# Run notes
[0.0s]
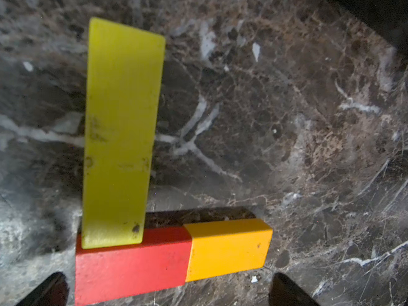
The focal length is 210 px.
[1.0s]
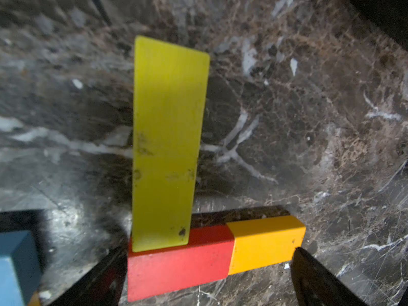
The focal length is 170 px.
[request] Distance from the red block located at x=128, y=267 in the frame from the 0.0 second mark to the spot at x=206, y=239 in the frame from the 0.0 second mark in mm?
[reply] 47
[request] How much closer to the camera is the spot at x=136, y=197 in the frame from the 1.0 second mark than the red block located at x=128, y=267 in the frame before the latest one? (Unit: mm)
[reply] 23
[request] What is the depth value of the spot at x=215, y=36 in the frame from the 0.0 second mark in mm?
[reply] 112
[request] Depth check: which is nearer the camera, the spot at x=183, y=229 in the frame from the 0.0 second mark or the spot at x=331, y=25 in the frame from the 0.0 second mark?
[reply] spot at x=183, y=229 in the frame from the 0.0 second mark
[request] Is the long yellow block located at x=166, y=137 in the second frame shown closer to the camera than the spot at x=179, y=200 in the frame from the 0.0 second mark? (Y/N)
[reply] Y
